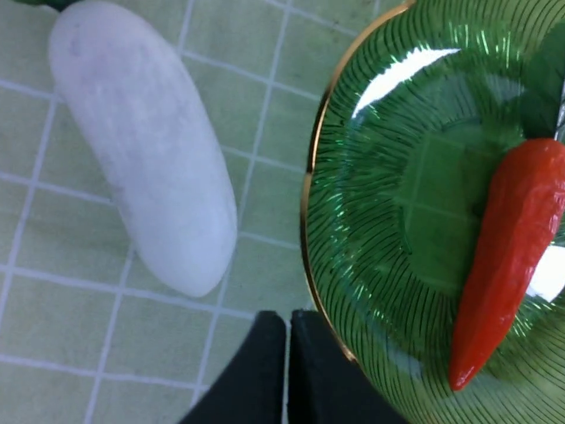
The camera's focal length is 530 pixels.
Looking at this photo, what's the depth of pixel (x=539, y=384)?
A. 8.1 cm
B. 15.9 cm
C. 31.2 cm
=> C. 31.2 cm
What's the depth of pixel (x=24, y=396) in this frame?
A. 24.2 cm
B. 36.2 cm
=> A. 24.2 cm
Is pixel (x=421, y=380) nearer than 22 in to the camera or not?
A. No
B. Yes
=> B. Yes
